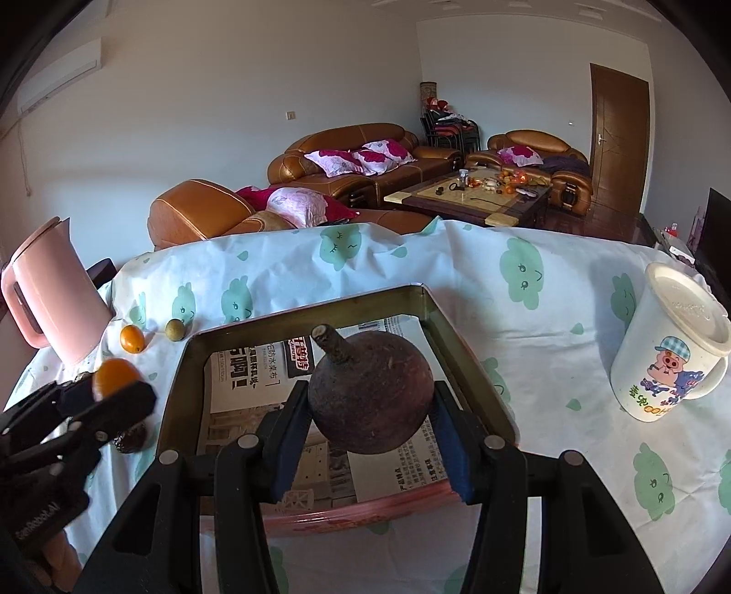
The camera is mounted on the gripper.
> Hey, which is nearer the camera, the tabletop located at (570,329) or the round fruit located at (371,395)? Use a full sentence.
Looking at the tabletop located at (570,329) and the round fruit located at (371,395), what sits nearer the lens is the round fruit.
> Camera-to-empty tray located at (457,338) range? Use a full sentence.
The photo places the empty tray located at (457,338) at a depth of 0.169 m.
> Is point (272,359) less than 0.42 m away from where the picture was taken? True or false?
true
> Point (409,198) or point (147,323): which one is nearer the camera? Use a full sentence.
Comparing point (409,198) and point (147,323), the smaller distance from the camera belongs to point (147,323).
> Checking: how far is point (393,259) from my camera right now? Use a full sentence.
From where the picture was taken, point (393,259) is about 0.241 m away.
